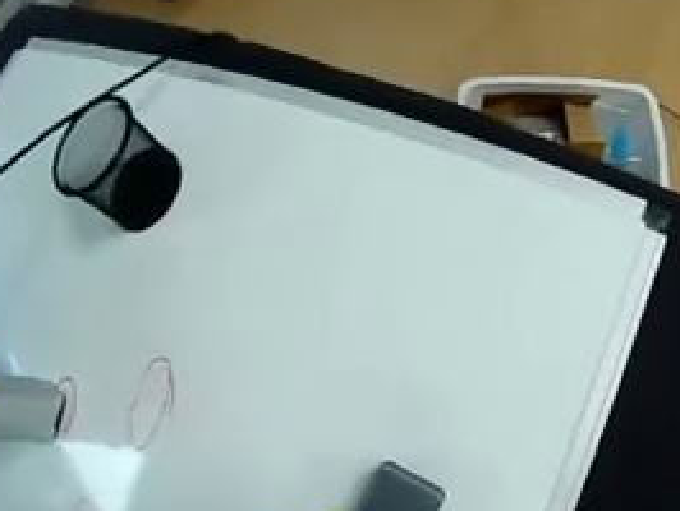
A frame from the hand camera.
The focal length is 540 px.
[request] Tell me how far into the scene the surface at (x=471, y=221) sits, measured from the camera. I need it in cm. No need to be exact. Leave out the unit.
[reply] 40
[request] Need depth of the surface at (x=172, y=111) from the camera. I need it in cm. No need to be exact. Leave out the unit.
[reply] 52
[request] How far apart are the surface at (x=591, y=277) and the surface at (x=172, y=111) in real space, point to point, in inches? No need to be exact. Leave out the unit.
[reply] 17
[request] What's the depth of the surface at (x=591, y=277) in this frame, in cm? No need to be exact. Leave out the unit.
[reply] 36
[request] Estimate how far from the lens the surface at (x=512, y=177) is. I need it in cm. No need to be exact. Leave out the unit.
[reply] 41
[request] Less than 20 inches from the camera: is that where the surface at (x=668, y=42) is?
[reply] nope
